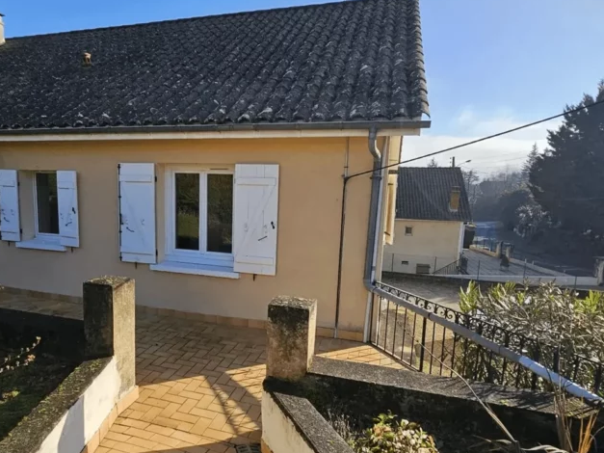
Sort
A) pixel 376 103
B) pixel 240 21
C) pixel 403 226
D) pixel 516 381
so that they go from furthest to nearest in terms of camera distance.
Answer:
pixel 403 226, pixel 240 21, pixel 376 103, pixel 516 381

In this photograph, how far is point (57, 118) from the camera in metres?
6.89

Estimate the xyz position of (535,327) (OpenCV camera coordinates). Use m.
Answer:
(3.13, 1.39, 6.50)

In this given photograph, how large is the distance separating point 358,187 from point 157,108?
10.9ft

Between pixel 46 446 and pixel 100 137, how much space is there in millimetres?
4831

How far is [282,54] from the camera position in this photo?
334 inches

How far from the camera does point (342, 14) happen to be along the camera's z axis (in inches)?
403

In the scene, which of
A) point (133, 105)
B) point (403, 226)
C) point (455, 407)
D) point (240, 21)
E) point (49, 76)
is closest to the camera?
point (455, 407)

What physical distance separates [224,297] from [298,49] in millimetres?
4913

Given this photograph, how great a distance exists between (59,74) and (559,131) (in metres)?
39.4

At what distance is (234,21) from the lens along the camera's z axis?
36.0 feet

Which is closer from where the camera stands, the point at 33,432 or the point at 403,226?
the point at 33,432

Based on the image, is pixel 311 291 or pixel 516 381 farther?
pixel 311 291

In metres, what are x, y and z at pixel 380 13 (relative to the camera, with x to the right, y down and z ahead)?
(1.57, -4.47, 9.92)

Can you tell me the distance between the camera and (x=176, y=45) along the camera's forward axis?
990cm

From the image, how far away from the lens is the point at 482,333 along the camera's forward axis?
17.4 ft

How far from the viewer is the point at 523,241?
47.2 meters

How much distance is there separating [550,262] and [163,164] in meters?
37.9

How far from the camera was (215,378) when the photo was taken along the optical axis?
197 inches

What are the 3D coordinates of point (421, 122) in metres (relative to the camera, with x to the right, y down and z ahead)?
(1.33, -1.18, 5.41)

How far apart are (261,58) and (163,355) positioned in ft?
18.6

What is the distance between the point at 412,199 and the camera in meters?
33.6

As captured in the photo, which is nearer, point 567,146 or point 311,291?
point 311,291
